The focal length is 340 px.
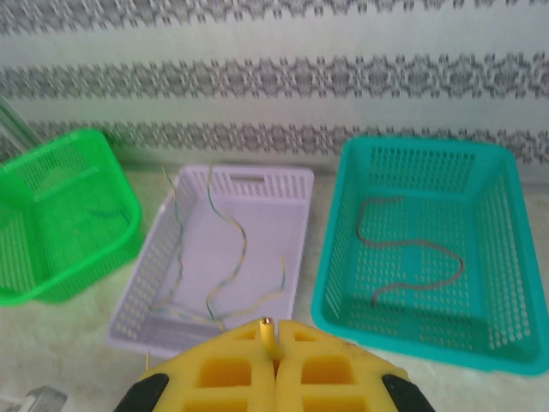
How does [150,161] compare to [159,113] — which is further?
[150,161]

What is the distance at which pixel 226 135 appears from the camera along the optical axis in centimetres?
69.3

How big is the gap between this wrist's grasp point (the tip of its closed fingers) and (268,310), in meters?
0.457

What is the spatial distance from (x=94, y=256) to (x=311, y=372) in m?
0.542

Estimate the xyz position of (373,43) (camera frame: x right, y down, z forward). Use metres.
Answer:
(0.144, -0.242, 0.489)

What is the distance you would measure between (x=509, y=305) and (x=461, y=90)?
319 mm

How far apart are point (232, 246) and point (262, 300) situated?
4.79 inches

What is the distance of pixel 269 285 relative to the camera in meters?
0.558

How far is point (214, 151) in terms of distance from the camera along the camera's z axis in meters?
0.739

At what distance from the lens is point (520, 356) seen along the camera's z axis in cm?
37.2

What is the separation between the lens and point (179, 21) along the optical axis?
52.4 centimetres

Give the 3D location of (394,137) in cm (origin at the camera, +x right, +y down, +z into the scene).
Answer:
(20.5, -12.3, 57.8)

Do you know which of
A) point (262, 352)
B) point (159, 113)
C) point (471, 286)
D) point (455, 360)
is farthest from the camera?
point (159, 113)

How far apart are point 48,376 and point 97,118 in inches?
19.98

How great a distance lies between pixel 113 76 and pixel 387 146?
0.522 m

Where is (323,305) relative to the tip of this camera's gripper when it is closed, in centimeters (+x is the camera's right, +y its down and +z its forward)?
(6.2, 8.7, 33.6)

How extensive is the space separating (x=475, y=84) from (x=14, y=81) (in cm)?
87.0

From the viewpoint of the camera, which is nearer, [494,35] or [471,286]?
[494,35]

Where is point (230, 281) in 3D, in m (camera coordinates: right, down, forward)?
(-0.075, 0.123, 0.574)

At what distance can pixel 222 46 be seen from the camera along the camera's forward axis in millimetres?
542

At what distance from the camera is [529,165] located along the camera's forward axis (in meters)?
0.594

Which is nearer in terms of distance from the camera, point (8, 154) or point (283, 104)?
point (283, 104)

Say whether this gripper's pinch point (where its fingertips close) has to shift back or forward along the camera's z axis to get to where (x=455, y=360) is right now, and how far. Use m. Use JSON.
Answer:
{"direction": "forward", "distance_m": 0.269}

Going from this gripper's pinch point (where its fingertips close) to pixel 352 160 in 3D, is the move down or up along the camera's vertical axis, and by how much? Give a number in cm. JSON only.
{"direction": "up", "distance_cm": 12.2}

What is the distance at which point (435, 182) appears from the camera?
1.974 feet

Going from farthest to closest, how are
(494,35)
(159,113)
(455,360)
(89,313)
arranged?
(159,113) → (89,313) → (494,35) → (455,360)

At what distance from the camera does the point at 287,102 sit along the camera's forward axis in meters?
0.600
